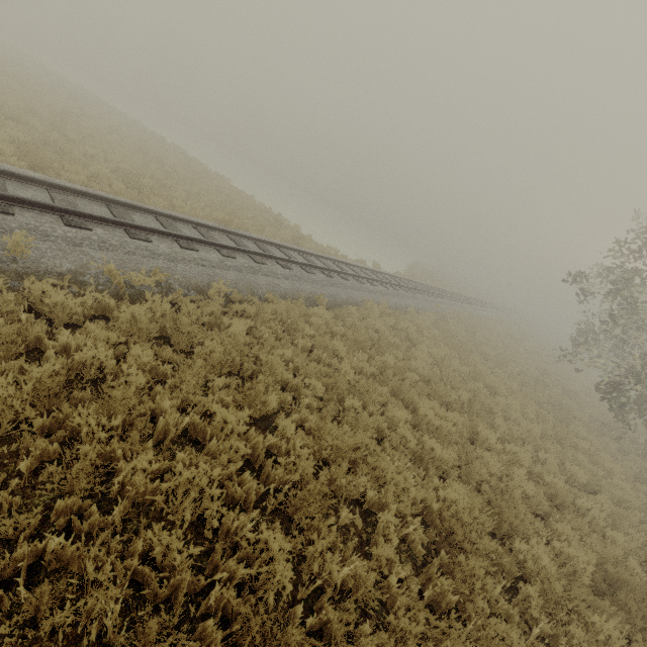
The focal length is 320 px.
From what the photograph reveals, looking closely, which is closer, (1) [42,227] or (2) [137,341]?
(2) [137,341]

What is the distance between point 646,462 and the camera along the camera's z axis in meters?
13.5

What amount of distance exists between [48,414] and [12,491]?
3.06 feet

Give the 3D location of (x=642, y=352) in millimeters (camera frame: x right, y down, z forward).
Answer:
(13849, 1251, 14047)

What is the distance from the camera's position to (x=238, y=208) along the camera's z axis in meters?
18.4

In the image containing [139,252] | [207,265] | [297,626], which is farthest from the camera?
[207,265]

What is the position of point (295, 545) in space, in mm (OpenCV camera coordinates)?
(-333, 2658, 3875)

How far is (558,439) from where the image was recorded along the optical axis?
35.3ft

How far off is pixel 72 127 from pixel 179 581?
62.7 feet

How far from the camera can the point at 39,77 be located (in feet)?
77.1

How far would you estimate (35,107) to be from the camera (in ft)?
49.2

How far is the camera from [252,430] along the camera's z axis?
4691mm

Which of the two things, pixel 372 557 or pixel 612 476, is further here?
pixel 612 476

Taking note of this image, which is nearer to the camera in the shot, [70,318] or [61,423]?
[61,423]

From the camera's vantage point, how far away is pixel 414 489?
5211mm

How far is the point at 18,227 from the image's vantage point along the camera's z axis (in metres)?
5.86

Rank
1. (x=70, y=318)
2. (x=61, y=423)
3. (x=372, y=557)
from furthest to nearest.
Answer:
(x=70, y=318) > (x=372, y=557) > (x=61, y=423)

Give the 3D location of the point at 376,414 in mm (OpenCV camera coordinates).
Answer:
(1122, 1933, 6836)
